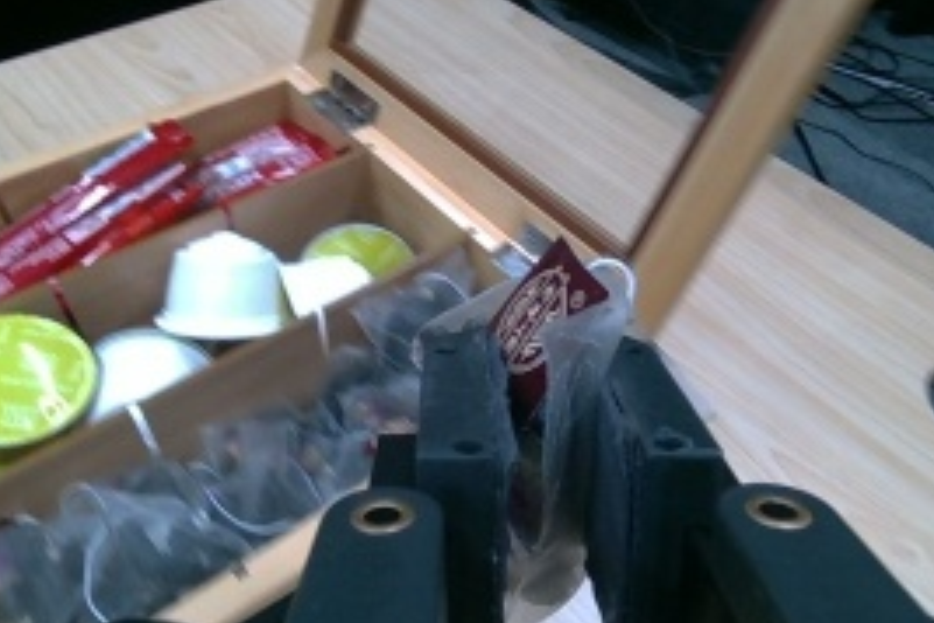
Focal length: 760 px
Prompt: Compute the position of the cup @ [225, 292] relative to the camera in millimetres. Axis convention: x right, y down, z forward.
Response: (-89, -16, 278)

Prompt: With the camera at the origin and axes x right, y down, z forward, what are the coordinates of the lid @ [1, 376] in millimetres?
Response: (-152, 13, 247)

